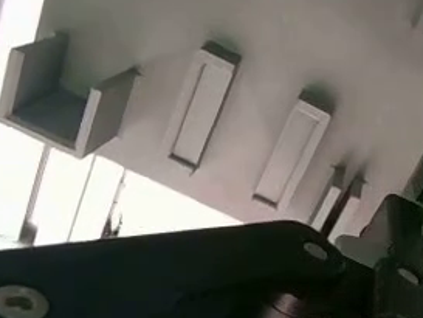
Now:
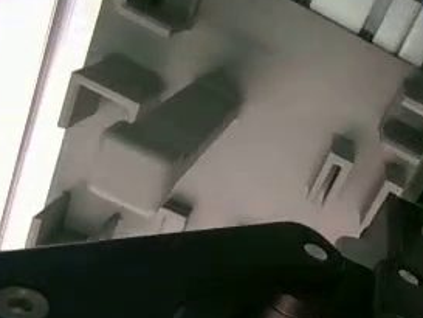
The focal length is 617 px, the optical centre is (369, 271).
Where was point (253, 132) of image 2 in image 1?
out of view
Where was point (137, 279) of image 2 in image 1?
on the gripper
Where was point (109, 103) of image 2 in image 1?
out of view
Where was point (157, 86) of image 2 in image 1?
out of view
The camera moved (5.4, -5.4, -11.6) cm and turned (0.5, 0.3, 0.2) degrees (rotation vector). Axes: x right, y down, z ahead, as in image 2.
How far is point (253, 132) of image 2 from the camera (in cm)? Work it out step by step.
In image 1: out of view, so can't triangulate
Estimated depth ≈ 36.8 cm
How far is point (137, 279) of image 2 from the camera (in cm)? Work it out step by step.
In image 1: it moves with the camera, so can't triangulate
Estimated depth ≈ 8.8 cm
